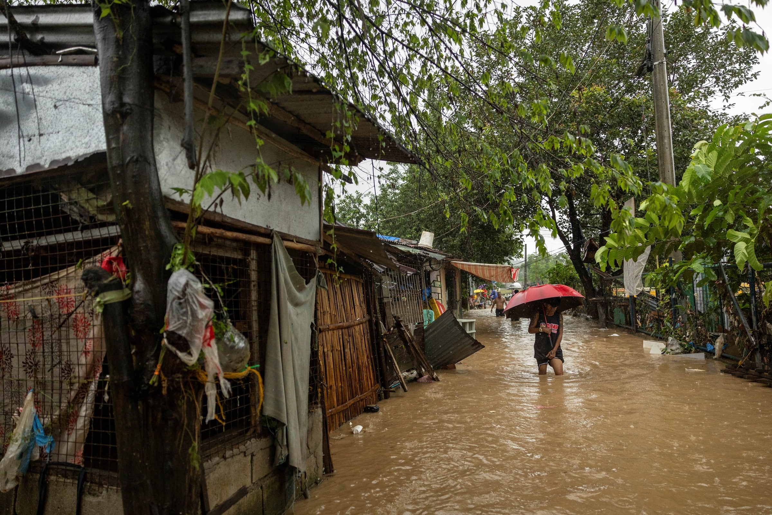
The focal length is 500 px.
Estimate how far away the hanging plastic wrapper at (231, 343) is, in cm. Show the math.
Opposite edges: (227, 321), (235, 372)
Physical span ≈ 29.8 cm
Span in the image = √((235 − 227)² + (372 − 321)²) = 52 px
Distance = focal length × physical span ÷ span in the image = 500 × 29.8 ÷ 52 = 286.5 cm
